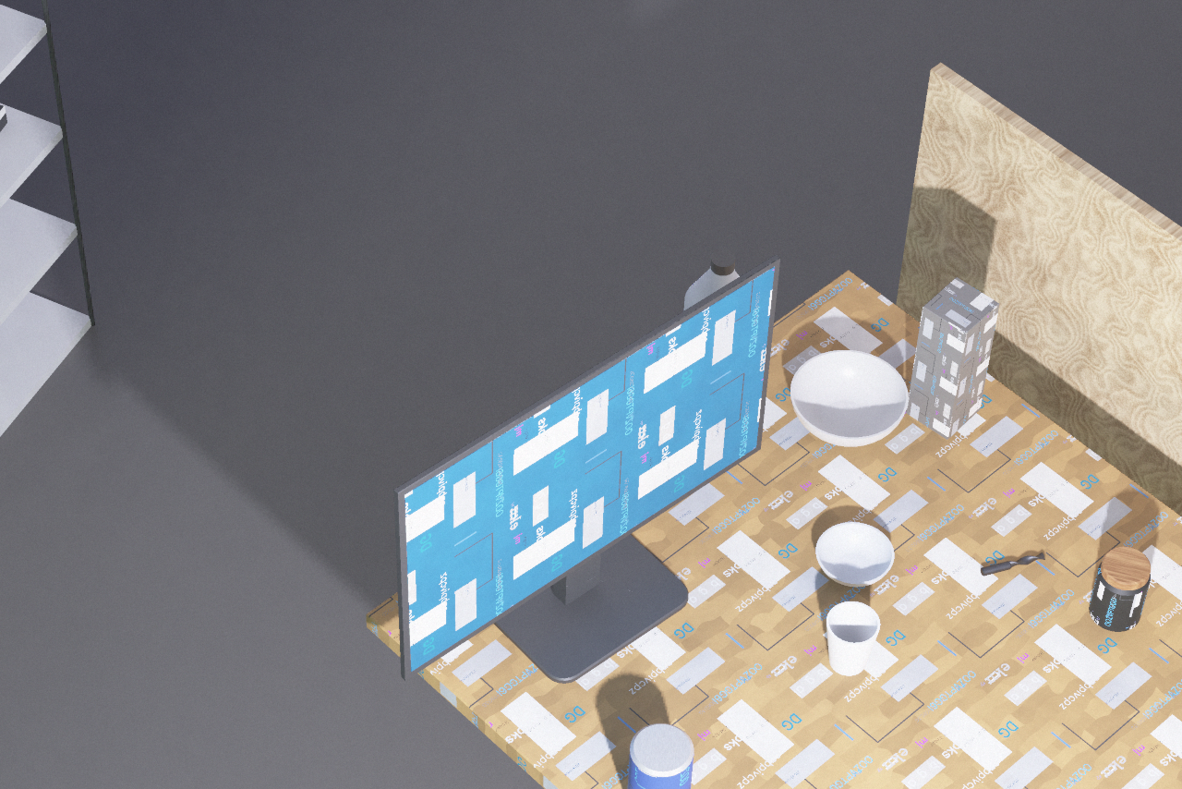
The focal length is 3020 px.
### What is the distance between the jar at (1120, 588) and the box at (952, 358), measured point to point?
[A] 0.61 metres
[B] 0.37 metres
[B] 0.37 metres

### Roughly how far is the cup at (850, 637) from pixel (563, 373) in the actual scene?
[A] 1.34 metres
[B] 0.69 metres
[A] 1.34 metres

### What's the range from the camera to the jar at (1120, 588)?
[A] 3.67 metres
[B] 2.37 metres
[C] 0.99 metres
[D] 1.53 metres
[A] 3.67 metres

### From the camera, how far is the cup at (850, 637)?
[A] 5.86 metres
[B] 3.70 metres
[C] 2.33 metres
[B] 3.70 metres

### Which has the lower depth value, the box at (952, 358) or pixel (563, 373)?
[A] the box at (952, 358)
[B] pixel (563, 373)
[A] the box at (952, 358)

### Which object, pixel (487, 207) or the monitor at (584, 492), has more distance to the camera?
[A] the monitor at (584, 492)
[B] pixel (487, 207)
[B] pixel (487, 207)

